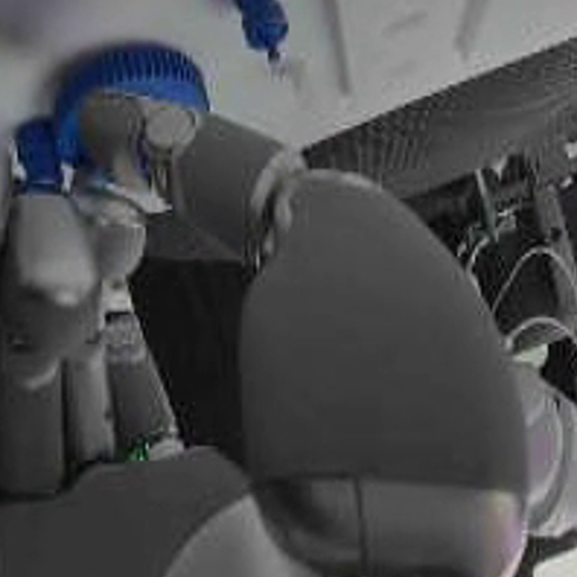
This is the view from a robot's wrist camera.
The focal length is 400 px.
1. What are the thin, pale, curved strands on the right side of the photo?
Wires or cables
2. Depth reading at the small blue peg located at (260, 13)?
~10.3 cm
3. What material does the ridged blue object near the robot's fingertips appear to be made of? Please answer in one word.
Plastic
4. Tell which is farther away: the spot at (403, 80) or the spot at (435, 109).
The spot at (435, 109)
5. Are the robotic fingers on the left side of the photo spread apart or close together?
Close together
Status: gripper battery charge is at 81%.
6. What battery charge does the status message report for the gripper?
81%
